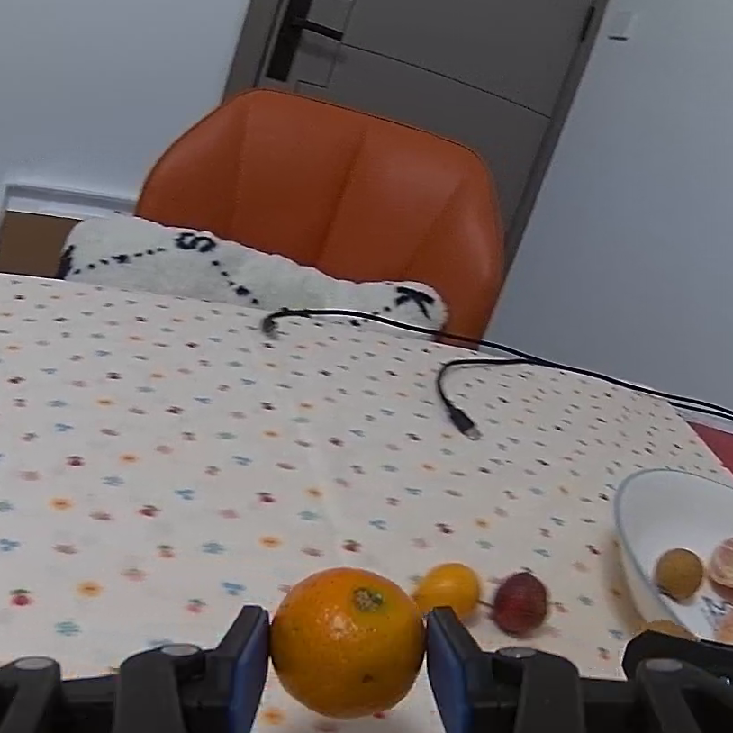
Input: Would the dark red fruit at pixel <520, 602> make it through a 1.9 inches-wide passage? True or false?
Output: True
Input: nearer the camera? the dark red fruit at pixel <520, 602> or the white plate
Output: dark red fruit
